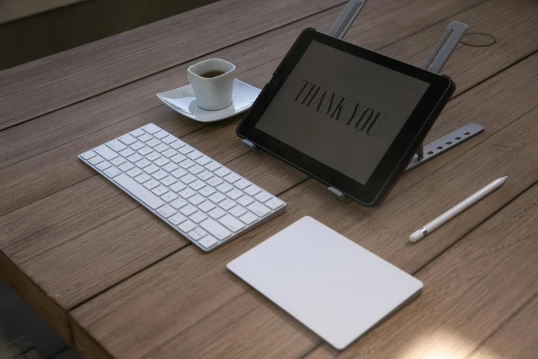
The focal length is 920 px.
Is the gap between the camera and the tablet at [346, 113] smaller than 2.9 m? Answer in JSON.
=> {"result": true}
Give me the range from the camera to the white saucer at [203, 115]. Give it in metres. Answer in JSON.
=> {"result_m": 1.35}
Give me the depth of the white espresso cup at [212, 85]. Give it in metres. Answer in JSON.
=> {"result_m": 1.34}
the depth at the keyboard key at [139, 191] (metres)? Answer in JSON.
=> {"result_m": 1.19}
